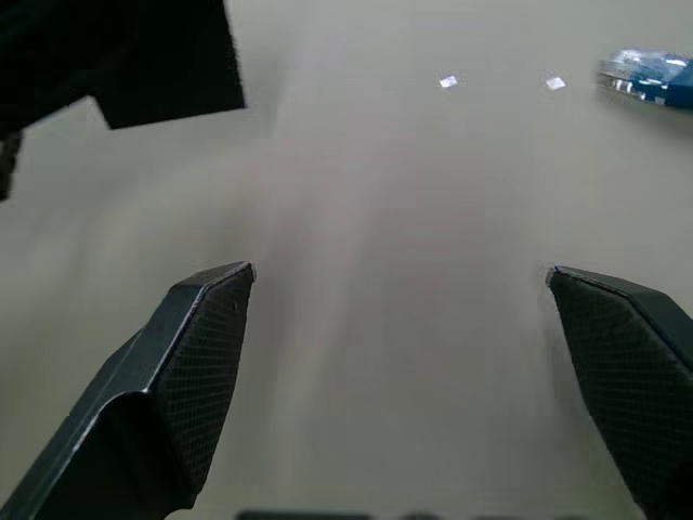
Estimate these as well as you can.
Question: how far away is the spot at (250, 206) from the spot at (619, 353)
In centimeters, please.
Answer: 10.7 centimeters

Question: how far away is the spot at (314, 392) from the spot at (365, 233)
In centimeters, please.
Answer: 4.8 centimeters

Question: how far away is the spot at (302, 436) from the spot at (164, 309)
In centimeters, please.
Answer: 4.6 centimeters

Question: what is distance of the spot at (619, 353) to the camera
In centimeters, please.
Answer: 7.4 centimeters

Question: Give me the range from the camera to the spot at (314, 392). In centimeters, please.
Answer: 10.3 centimeters

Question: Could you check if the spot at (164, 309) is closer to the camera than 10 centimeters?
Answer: yes

